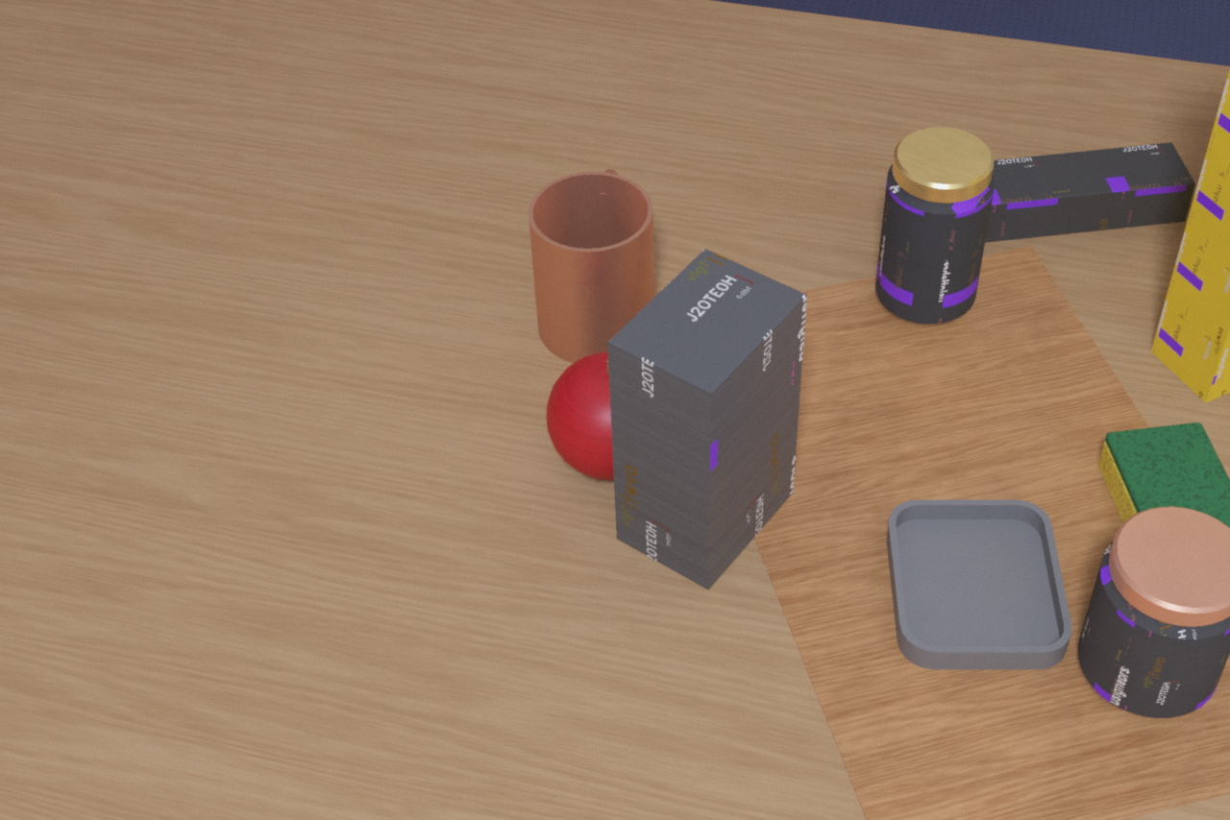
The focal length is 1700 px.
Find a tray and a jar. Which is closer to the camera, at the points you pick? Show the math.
Tray: pixel (976, 585), depth ≈ 98.5 cm
Jar: pixel (1160, 614), depth ≈ 86.1 cm
Comparison: 86.1 < 98.5
Closer to the camera: jar
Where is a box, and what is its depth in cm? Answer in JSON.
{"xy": [705, 415], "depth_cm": 88.7}
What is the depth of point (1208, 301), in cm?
104.5
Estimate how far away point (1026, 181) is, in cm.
118.6
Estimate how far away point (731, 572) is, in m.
1.002
